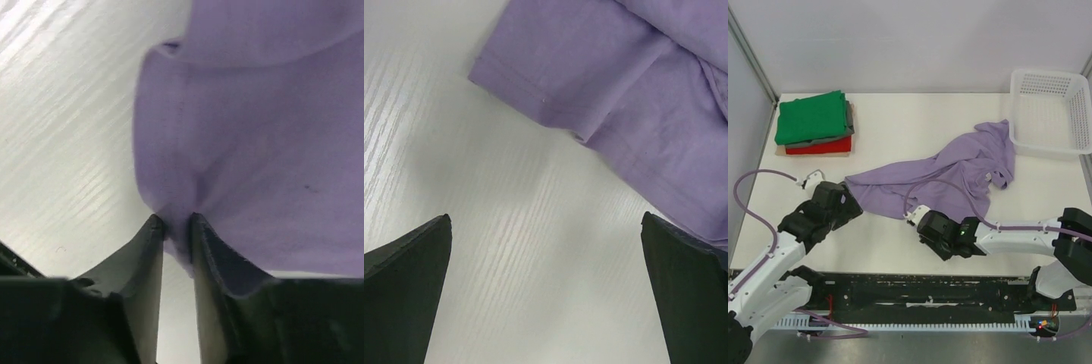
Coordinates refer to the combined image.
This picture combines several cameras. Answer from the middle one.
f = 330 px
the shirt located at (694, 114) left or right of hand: Right
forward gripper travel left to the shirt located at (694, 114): 0.118 m
